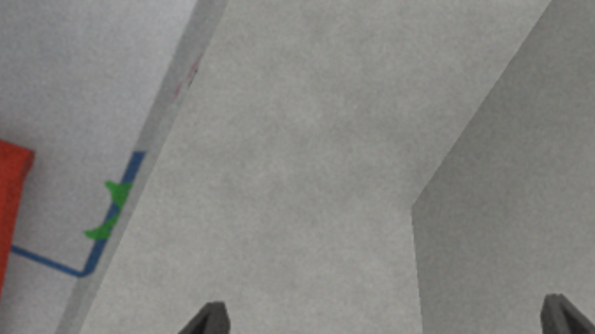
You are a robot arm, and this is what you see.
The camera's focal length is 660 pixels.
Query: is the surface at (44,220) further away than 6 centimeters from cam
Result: yep
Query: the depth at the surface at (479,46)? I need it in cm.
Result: 90.5
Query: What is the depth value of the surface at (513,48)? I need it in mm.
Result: 901
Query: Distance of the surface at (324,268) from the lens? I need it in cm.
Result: 111.3
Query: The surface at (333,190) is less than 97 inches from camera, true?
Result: yep
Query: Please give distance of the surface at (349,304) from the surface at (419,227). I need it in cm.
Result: 25.4
